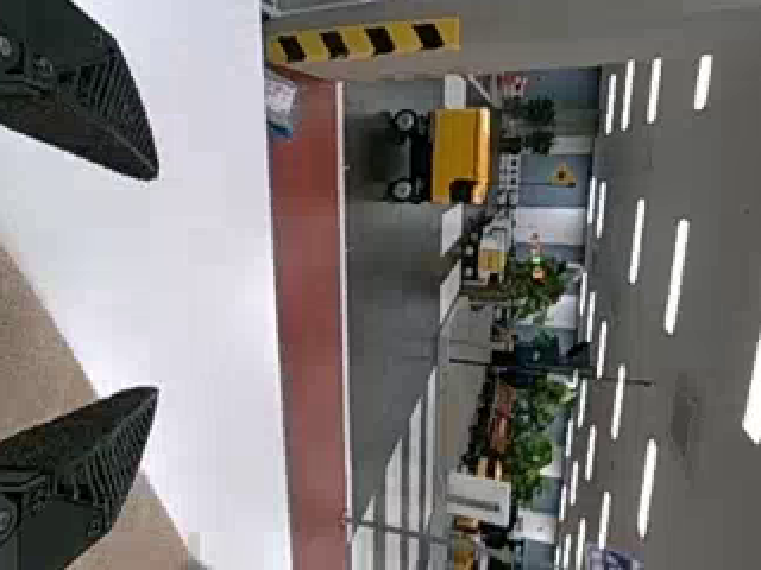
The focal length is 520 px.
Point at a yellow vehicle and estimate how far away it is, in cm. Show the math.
Pixel: (445, 136)
Edge pixels: (438, 110), (438, 203)
Apparent size = 203 - 110 = 93 px
Actual size ≈ 70.5 cm
Depth = focal length · actual size / apparent size = 520 · 70.5 / 93 = 394.2 cm
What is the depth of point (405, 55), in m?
2.113
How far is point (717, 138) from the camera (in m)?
4.829
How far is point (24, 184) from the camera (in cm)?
31.8
